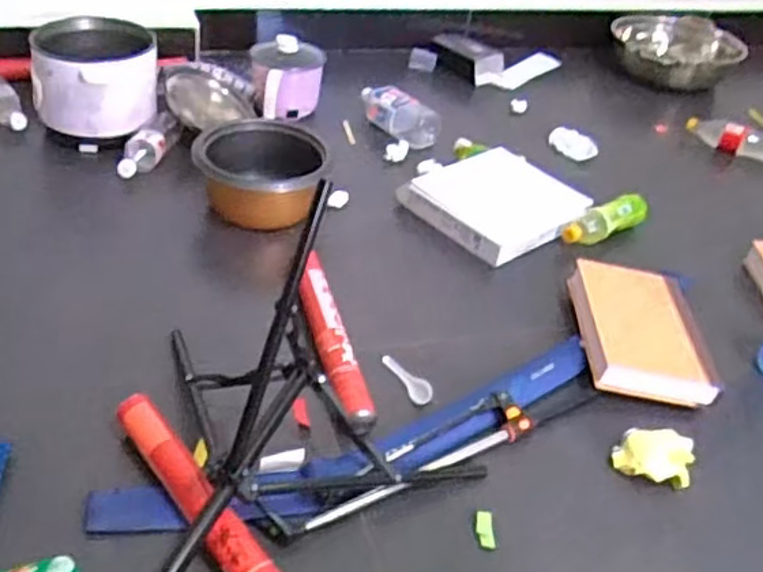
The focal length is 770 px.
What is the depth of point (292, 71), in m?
1.70
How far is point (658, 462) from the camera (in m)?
1.01
